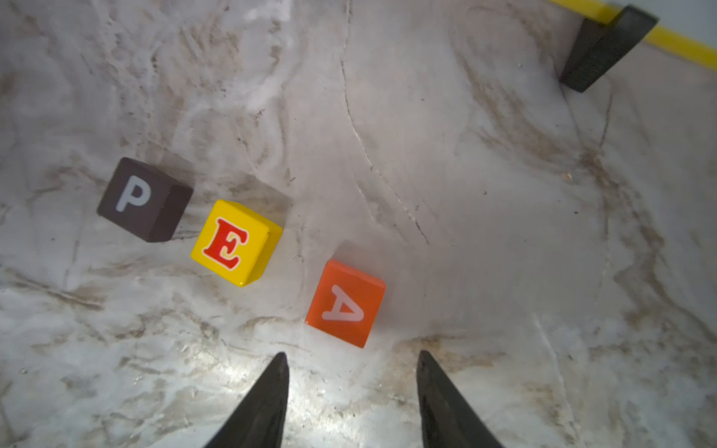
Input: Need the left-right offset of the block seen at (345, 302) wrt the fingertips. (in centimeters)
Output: left by 0.4 centimetres
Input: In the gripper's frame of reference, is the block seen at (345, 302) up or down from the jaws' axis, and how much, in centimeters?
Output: up by 0.5 centimetres
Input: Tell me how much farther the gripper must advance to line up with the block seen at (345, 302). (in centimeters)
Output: 2.6 centimetres
